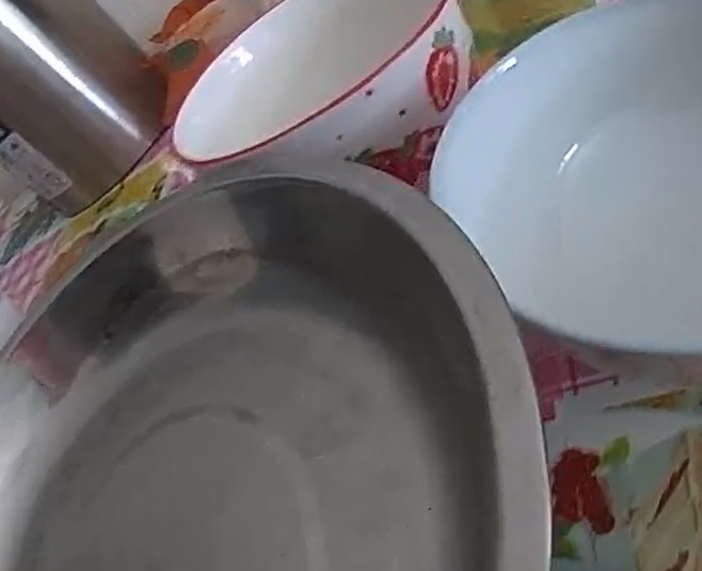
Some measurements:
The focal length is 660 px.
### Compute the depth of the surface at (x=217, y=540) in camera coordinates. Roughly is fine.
0.15 m

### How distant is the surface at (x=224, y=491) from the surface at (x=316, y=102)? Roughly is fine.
0.17 m

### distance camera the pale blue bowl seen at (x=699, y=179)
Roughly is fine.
0.14 m

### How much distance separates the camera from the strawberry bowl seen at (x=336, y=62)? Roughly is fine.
0.26 m

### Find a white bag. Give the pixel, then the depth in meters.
not in this picture

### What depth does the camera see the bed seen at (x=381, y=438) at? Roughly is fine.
can't see any bed

